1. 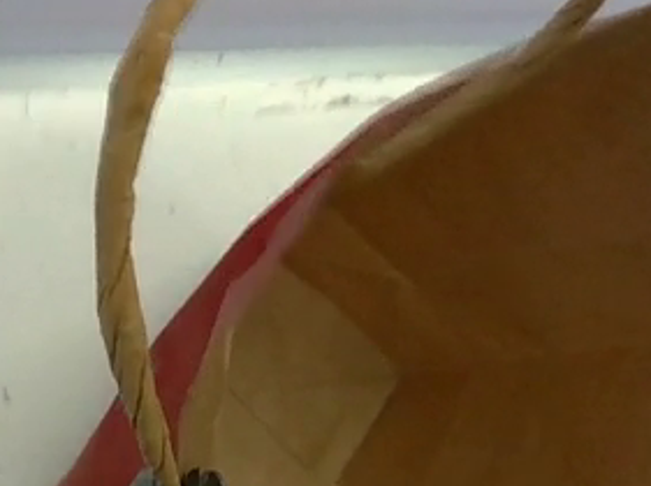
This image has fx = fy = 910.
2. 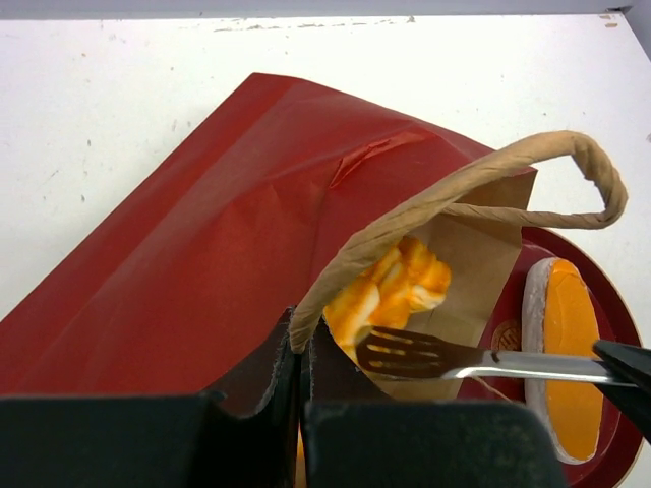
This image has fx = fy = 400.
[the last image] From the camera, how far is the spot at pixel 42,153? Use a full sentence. Measured from the camera, the spot at pixel 42,153 is 0.389m away.
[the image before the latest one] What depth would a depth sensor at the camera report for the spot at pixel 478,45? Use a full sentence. The spot at pixel 478,45 sits 0.570m from the camera.
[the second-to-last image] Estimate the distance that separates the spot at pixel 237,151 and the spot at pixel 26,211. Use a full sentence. Taking depth into account, the spot at pixel 237,151 and the spot at pixel 26,211 are 0.117m apart.
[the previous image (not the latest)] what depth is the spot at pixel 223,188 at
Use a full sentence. The camera sees the spot at pixel 223,188 at a depth of 0.480m.
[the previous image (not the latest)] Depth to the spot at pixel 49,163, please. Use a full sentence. From where the picture was taken, the spot at pixel 49,163 is about 0.455m away.
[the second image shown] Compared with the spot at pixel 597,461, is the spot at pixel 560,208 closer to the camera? no
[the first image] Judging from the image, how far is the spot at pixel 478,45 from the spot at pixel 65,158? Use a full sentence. The spot at pixel 478,45 and the spot at pixel 65,158 sit about 0.261m from each other.
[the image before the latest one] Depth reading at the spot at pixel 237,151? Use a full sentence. As far as I can tell, the spot at pixel 237,151 is 0.491m from the camera.
